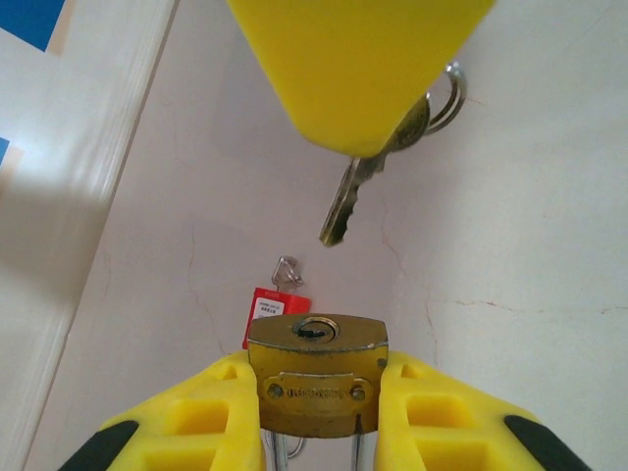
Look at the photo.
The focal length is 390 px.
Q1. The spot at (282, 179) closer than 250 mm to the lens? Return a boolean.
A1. False

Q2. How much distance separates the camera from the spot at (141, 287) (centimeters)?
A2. Approximately 42.3 cm.

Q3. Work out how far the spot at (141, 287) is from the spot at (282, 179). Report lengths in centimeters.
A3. Approximately 21.5 cm.

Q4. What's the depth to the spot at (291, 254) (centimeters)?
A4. Approximately 29.8 cm.

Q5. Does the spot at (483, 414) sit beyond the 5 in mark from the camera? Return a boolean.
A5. False

